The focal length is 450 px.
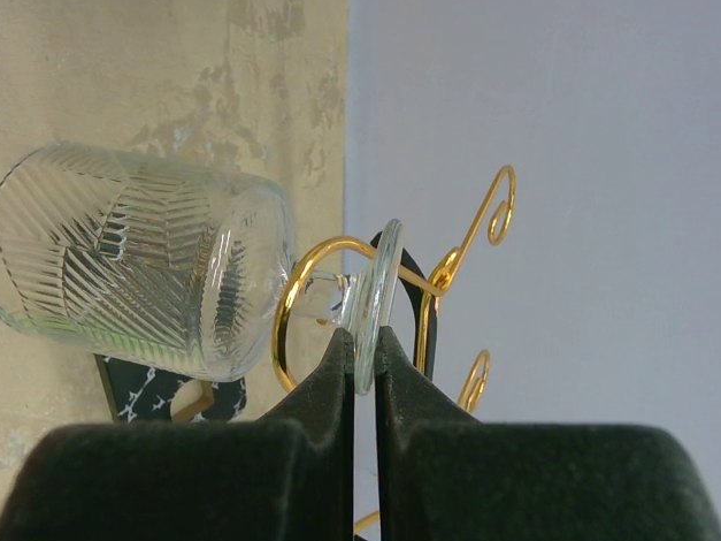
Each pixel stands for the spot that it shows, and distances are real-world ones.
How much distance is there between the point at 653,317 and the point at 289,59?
1.563 feet

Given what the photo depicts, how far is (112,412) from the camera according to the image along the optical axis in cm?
41.2

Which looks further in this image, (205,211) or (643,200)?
(643,200)

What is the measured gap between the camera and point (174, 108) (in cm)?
39.0

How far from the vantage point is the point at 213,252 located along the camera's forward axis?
0.119 metres

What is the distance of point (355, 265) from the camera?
0.669 metres

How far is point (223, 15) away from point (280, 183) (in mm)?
174

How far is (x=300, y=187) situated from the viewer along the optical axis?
54.7 centimetres

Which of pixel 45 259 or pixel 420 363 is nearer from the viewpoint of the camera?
pixel 45 259

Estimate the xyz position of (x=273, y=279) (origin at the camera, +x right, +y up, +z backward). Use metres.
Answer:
(-0.027, -0.003, -0.139)

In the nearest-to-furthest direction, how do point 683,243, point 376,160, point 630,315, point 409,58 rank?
point 683,243 → point 630,315 → point 409,58 → point 376,160

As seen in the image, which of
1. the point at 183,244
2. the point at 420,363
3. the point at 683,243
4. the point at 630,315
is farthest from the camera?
the point at 630,315

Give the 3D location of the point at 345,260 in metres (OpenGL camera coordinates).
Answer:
(-0.021, 0.014, -0.654)

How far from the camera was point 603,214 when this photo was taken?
1.551ft

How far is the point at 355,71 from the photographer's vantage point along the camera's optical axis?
0.570 metres

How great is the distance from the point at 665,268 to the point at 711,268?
38 mm

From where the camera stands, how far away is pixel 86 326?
12.9 cm

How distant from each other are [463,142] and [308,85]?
19.0cm

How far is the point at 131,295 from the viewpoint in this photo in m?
0.122

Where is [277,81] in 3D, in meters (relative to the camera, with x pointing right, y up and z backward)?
(-0.087, 0.198, -0.475)

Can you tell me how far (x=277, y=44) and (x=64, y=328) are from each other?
0.412 meters

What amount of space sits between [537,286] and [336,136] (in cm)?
31.0
